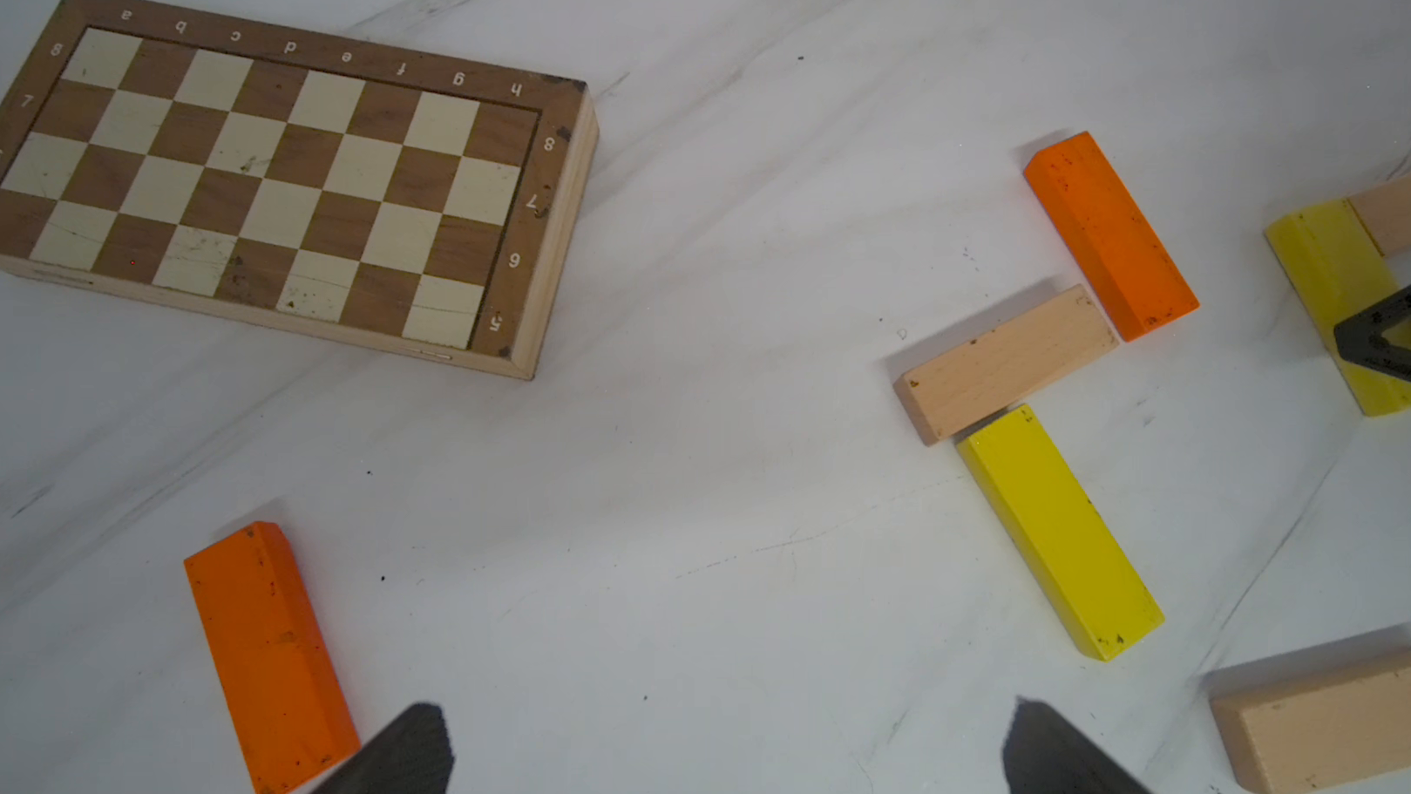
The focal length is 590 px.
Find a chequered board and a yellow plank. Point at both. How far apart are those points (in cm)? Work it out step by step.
Chequered board: at (194, 161), depth ≈ 24.1 cm
Yellow plank: at (1107, 607), depth ≈ 21.7 cm
Gap in the image plane ≈ 39.5 cm
Depth gap = 24.1 - 21.7 = 2.4 cm
Total distance = √(gap in the image plane² + depth gap²) = √(39.5² + 2.4²) = 39.6 cm
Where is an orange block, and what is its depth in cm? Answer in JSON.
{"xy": [288, 709], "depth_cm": 20.6}
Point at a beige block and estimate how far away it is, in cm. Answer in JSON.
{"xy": [1392, 713], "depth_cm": 21.0}
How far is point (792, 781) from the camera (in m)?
0.21
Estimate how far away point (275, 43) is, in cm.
25.5
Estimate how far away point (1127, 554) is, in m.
0.24
